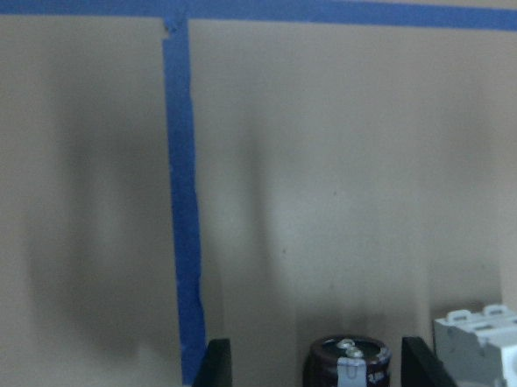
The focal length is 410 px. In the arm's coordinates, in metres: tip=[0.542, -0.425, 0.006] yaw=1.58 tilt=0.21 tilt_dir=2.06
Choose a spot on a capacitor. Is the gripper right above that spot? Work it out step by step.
Capacitor: at (347, 367)
Spot straight below the gripper: (314, 356)
Gap right in the picture ≈ 0.007 m
Gap up in the picture ≈ 0.003 m
Picture right, in the arm's axes = (cos(yaw), sin(yaw)) = (cos(1.58), sin(1.58)) = (-0.009, 1.000)
Picture up, in the arm's axes = (-sin(yaw), cos(yaw)) = (-1.000, -0.009)
Move = gap right × picture right + gap up × picture up = 0.007 × (-0.009, 1.000) + 0.003 × (-1.000, -0.009) = (-0.003, 0.007) m
Goal = tip + move = (0.542, -0.425) + (-0.003, 0.007) = (0.539, -0.418) m
Distance to move = √((-0.003)² + 0.007²) = 0.008 m
Lined up (within 0.02 m)? 0.008 < 0.02, so yes
